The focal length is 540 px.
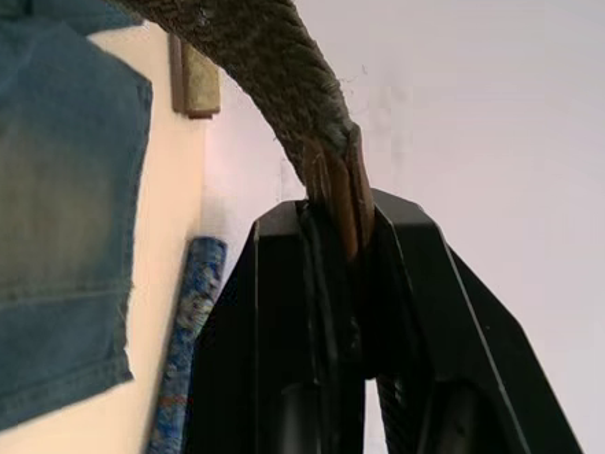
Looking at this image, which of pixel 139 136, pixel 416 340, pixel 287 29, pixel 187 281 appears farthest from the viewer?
pixel 187 281

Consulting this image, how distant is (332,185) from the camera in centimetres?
7.7

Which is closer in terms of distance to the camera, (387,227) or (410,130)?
(387,227)

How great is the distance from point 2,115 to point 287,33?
30.1 centimetres

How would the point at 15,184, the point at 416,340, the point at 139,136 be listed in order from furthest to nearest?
1. the point at 139,136
2. the point at 15,184
3. the point at 416,340

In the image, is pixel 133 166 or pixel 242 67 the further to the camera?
pixel 133 166

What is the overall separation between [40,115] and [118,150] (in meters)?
0.108

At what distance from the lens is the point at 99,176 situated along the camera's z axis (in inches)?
17.15

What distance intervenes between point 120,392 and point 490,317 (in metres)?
0.490

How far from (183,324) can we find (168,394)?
0.072m

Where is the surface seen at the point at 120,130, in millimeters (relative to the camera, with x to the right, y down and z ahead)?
(-156, -82, 454)

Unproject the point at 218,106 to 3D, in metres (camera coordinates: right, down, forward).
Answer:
(-0.096, -0.139, 0.612)

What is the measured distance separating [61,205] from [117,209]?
7.8 cm

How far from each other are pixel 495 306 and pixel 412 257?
0.011 meters

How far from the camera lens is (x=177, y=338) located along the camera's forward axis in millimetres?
582

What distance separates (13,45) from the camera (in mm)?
296

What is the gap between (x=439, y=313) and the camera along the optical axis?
0.064 m

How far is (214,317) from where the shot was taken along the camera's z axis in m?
0.066

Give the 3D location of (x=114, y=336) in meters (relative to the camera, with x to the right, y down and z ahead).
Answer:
(-0.164, 0.095, 0.472)

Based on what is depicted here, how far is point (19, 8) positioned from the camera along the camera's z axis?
317 millimetres

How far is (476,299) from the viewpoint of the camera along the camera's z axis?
6.7 centimetres

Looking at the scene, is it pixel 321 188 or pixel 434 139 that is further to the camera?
pixel 434 139

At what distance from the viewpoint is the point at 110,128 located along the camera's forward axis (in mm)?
439
